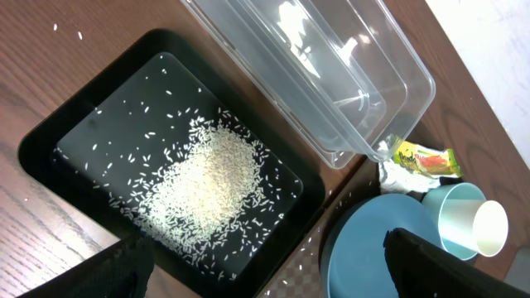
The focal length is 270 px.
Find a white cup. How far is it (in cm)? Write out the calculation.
Location: (474, 219)
Edges: (464, 246), (484, 201)
Size in the image = sqrt((484 - 464)**2 + (246 - 201)**2) = 49 px
True size ~ 6.8 cm
Depth = focal length * true size / size in the image = 270 * 6.8 / 49 = 37.5 cm
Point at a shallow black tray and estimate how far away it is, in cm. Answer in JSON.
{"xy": [50, 169], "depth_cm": 26.1}
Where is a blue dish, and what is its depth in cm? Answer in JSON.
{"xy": [354, 269], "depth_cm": 39.1}
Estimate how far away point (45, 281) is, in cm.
26.3
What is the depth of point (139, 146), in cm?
29.1
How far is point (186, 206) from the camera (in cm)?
30.8
